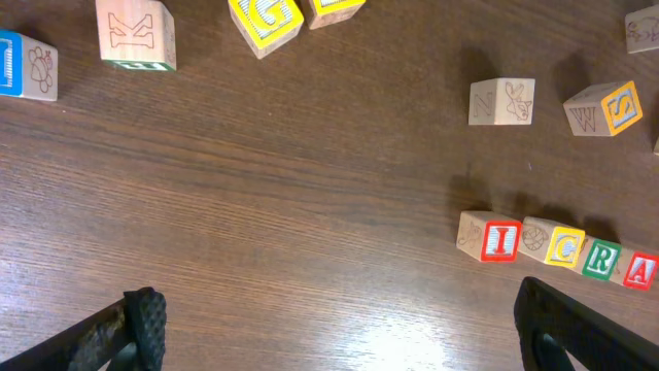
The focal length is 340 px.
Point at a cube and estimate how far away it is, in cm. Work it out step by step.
Position in the image: (499, 96)
Endpoints: (501, 78), (501, 124)
Apparent size = 124 − 78 = 46 px
Real size ≈ 2.9 cm
Distance from the camera = focal length × real size / apparent size = 340 × 2.9 / 46 = 21.4 cm
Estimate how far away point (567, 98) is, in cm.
26.4
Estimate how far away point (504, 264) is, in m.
0.279
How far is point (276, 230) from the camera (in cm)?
23.2
